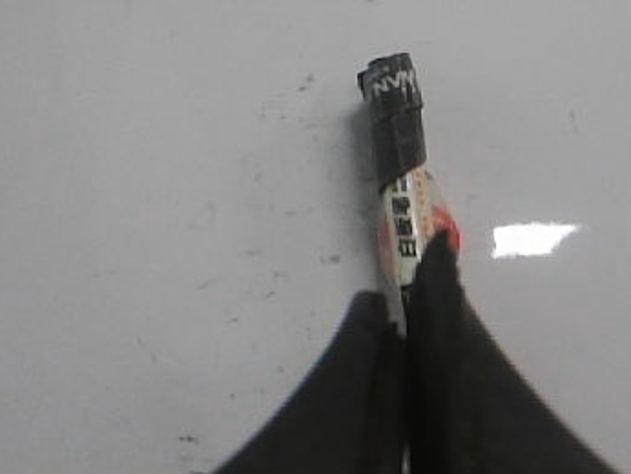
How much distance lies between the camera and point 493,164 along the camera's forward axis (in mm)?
334

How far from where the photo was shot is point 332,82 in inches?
13.61

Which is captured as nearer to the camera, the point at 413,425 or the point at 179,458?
the point at 413,425

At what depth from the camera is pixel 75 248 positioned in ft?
1.151

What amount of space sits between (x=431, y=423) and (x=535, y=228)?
0.238 meters

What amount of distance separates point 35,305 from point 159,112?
84 millimetres

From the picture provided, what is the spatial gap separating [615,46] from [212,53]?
0.158 meters

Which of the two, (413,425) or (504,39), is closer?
(413,425)

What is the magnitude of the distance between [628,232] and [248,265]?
5.59 inches

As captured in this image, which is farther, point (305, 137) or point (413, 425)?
point (305, 137)

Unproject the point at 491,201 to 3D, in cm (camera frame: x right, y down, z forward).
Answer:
(6.6, -1.3, 33.3)

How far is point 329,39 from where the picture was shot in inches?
13.70

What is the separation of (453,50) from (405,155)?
0.188ft

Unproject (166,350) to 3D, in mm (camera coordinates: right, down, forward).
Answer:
(-54, 41, 342)

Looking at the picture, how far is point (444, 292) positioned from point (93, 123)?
10.62 inches

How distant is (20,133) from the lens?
1.179ft

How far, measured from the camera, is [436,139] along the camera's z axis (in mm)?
338

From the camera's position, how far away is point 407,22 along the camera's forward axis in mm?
344

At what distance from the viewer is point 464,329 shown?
0.105 m

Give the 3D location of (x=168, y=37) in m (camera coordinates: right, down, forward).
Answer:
(-0.058, -0.079, 0.356)

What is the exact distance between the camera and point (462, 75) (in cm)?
33.9
